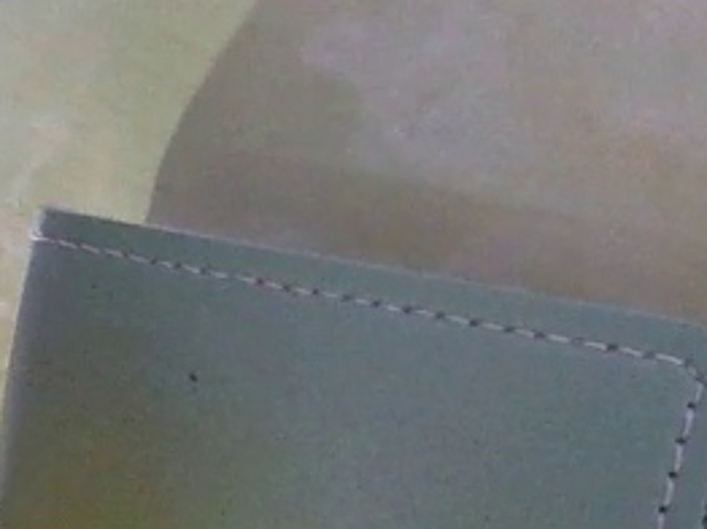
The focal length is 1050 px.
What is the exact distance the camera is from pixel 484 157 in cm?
10.9

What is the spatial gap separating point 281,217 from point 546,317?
0.036m

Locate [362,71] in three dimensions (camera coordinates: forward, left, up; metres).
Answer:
(0.115, -0.001, 0.020)

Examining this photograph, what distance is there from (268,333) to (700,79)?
47 millimetres

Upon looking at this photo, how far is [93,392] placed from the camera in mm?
109

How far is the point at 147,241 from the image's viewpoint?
0.108 m

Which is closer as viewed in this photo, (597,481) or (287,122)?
(597,481)

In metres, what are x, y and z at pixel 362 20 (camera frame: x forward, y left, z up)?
(0.115, -0.001, 0.025)

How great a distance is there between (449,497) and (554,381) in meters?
0.014

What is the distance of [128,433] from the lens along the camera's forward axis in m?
0.107

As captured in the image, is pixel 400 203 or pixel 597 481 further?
pixel 400 203

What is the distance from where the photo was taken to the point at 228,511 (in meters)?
0.102

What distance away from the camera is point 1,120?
0.132m

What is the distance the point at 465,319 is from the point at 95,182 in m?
0.054

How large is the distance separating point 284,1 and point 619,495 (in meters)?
0.064

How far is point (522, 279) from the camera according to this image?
0.107 m

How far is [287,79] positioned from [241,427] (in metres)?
0.039

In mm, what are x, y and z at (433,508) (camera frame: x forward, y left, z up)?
(94, -7, -22)

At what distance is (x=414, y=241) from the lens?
0.366 ft

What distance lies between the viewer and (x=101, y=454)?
0.108 meters
